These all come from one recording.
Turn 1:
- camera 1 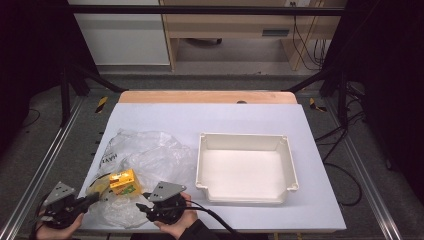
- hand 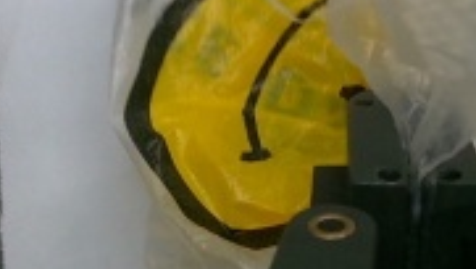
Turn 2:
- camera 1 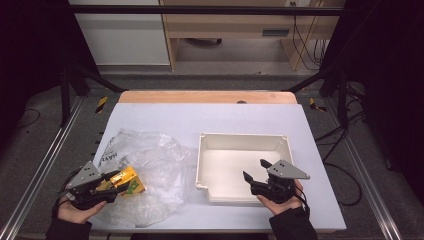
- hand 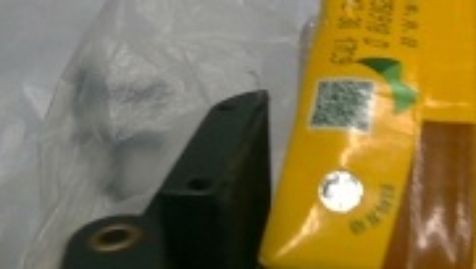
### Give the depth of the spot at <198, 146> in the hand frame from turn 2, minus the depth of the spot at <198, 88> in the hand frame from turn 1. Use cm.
-4.4cm

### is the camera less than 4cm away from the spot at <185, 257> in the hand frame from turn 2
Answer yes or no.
No

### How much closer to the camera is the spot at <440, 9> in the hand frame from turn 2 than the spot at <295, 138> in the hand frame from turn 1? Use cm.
3.7cm

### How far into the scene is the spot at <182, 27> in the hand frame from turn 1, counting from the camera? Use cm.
Around 13.8cm

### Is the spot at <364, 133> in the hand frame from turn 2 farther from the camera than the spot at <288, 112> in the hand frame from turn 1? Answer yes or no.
No

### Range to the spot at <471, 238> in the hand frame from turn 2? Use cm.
Around 6.8cm

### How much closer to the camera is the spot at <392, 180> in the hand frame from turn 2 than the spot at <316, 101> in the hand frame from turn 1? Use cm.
5.1cm

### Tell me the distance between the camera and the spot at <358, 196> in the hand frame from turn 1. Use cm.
Around 7.8cm

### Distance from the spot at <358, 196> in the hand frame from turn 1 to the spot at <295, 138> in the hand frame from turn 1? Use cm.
Around 4.3cm

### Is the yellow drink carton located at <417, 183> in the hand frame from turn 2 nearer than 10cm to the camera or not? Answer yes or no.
Yes

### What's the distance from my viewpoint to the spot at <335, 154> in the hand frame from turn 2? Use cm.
Around 7.6cm

